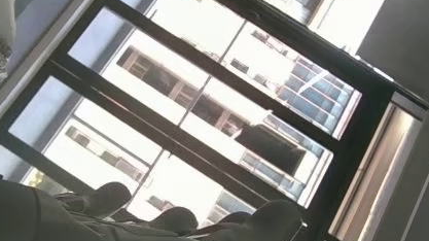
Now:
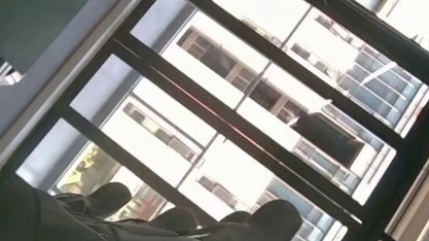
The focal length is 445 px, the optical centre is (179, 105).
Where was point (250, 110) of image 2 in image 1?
[194, 125]
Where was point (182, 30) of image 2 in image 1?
[121, 49]
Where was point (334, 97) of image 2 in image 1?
[274, 107]
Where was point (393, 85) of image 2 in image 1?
[328, 93]
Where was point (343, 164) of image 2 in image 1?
[287, 172]
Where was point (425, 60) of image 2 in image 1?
[354, 67]
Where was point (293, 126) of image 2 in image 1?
[237, 138]
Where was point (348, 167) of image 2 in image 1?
[292, 175]
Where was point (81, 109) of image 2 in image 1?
[21, 135]
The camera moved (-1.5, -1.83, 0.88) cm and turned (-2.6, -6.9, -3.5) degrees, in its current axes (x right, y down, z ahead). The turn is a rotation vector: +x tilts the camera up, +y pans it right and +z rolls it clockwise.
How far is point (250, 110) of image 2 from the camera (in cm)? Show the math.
Same point in image 1: (194, 125)
Lens distortion: small
With the camera's turn undone = (194, 125) rotated by (2.6, 6.9, 3.5) degrees = (247, 107)
Parallax in x = 247 - 250 = -3 px, too small to triangulate
Estimated depth: about 256.9 cm
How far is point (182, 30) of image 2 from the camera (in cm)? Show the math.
Same point in image 1: (121, 49)
Lens distortion: small
With the camera's turn undone = (121, 49) rotated by (2.6, 6.9, 3.5) degrees = (179, 27)
Parallax in x = 179 - 182 = -3 px, too small to triangulate
Estimated depth: about 264.8 cm
